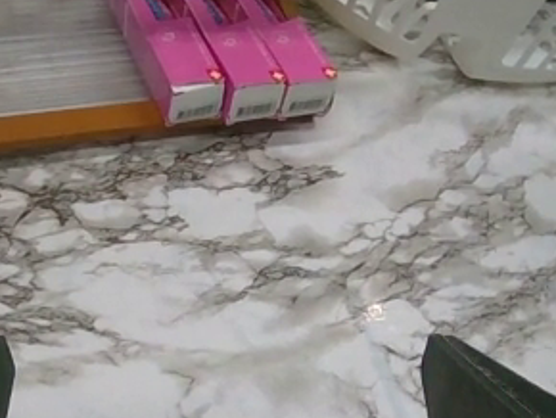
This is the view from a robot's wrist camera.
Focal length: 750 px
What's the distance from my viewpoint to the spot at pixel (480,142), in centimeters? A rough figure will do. The camera is 58 cm from the spot at pixel (480,142).
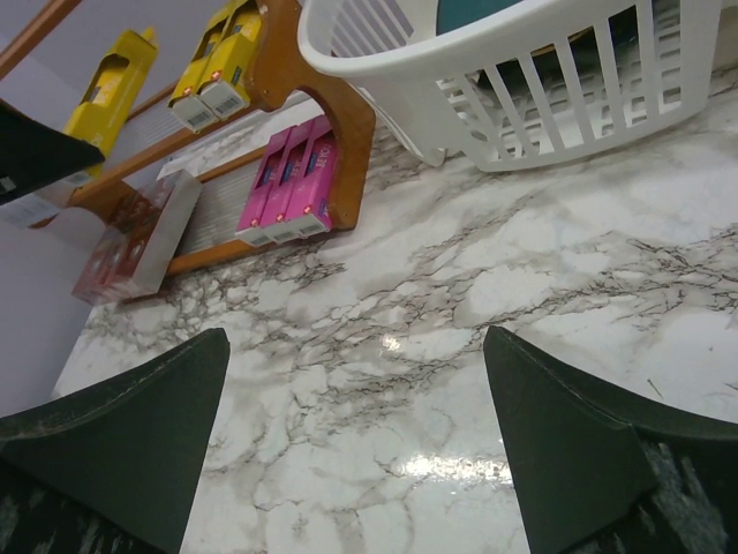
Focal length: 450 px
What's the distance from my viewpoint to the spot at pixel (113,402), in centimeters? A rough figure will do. The camera is 9 cm from the spot at pixel (113,402).
